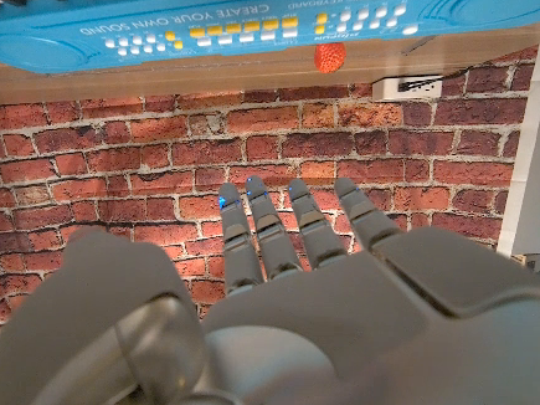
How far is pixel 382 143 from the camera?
76.0cm

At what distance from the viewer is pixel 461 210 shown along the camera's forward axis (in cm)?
79.6

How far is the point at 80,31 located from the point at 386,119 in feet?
2.38

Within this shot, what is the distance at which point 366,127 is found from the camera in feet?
2.46

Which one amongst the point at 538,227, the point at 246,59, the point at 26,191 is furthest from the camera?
the point at 538,227

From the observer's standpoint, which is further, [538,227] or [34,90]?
[538,227]

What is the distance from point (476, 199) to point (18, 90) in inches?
44.51

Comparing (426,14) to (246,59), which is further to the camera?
(246,59)

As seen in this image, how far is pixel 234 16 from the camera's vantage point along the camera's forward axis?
0.18 metres

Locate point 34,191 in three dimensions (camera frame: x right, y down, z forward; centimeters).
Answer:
(-72.9, -3.0, 79.5)

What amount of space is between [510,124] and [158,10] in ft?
2.83

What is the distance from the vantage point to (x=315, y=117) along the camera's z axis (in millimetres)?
731

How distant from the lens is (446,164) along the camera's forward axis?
778mm

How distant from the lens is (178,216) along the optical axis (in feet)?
2.46

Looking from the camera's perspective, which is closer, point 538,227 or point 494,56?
point 494,56

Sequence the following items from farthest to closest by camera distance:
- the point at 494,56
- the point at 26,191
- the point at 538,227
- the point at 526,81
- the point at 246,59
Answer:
the point at 538,227 > the point at 26,191 > the point at 526,81 > the point at 494,56 > the point at 246,59

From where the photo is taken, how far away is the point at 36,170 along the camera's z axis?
78.2 cm

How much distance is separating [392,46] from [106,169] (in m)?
0.76

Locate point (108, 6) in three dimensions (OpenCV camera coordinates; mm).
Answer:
(-98, -108, 162)

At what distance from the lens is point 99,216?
815 millimetres

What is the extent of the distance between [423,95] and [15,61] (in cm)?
76.2

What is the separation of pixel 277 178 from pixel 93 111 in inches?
21.62

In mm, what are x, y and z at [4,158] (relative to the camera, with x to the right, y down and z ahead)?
(-800, -122, 771)
